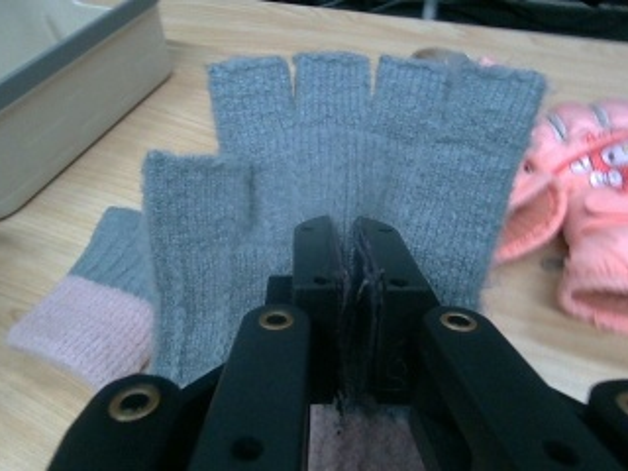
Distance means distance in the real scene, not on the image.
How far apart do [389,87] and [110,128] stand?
0.35 metres

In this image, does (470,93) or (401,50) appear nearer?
(470,93)

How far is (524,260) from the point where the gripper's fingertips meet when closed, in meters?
0.21

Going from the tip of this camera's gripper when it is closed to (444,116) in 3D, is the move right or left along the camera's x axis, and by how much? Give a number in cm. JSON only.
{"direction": "right", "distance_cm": 2.7}

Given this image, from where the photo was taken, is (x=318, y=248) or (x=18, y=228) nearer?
(x=318, y=248)

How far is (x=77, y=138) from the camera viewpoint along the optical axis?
13.73 inches

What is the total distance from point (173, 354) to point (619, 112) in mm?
333

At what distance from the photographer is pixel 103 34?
0.34 m

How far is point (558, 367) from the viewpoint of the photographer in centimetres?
22.9

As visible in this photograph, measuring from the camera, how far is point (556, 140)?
0.969 feet

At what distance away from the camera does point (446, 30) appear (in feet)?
1.56

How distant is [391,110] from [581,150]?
23.1 cm

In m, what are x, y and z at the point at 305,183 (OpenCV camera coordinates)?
(-0.002, -0.013, 0.106)

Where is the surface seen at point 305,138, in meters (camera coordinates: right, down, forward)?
(-0.002, -0.025, 0.109)

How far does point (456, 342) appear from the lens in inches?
2.49

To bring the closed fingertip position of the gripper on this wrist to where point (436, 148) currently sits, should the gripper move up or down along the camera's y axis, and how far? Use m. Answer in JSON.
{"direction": "up", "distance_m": 0.028}

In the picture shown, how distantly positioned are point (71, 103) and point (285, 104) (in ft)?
0.97

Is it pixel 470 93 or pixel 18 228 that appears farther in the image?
pixel 18 228

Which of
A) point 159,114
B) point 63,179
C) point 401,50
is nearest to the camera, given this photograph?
point 63,179

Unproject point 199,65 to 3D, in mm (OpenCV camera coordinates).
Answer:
(-123, -182, 452)

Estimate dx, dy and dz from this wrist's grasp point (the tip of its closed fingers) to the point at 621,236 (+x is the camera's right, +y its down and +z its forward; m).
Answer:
(0.152, -0.006, 0.109)

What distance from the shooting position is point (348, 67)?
0.374ft

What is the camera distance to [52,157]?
332mm

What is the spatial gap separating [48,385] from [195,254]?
0.627ft

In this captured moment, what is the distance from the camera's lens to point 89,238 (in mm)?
300

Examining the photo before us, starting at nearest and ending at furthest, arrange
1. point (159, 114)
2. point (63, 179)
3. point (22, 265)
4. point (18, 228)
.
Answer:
point (22, 265), point (18, 228), point (63, 179), point (159, 114)
